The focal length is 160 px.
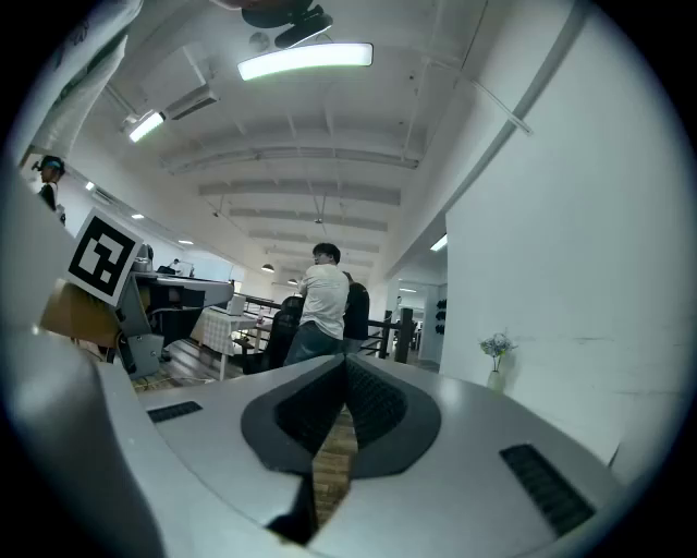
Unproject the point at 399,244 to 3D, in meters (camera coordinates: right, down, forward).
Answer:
(0.976, -0.582, 3.027)

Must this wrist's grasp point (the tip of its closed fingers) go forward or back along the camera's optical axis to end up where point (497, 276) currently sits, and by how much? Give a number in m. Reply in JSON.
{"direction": "forward", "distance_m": 0.612}

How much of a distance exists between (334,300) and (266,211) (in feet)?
14.259

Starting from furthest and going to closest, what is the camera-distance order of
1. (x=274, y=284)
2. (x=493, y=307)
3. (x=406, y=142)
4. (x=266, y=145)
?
(x=274, y=284), (x=266, y=145), (x=406, y=142), (x=493, y=307)

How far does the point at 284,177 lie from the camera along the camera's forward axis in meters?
3.127

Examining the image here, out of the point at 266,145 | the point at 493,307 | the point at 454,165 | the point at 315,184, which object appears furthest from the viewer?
the point at 315,184

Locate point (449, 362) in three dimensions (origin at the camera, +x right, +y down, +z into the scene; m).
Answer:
(0.733, 0.630, 0.999)

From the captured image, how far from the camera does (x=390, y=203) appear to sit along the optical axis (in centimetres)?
324.1

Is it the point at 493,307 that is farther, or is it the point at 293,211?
the point at 293,211

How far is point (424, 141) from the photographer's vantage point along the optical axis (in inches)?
70.55

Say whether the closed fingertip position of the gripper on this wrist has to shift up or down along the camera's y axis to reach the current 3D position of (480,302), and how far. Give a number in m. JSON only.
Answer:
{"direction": "down", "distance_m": 0.110}

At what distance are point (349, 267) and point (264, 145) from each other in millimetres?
4305

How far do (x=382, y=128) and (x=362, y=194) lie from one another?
60.15 inches

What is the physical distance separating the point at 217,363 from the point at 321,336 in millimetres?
2044

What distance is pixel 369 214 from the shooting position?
394.5cm

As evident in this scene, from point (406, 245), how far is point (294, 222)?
3474 mm

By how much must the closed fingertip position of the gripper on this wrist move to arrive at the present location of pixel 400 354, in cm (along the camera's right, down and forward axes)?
(77.7, 111.6, 211.7)

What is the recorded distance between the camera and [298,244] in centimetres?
548.2

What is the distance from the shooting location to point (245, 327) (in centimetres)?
165.8

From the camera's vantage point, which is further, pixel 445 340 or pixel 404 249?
pixel 404 249

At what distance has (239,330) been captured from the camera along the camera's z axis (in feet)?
5.306

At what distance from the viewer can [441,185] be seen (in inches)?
54.66

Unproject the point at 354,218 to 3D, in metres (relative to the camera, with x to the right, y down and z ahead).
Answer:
(0.178, -1.515, 4.258)

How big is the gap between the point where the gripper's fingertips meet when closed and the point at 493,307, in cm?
100.5

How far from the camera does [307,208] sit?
408.3cm

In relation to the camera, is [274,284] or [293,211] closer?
[293,211]

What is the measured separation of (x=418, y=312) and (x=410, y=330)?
287.8 centimetres
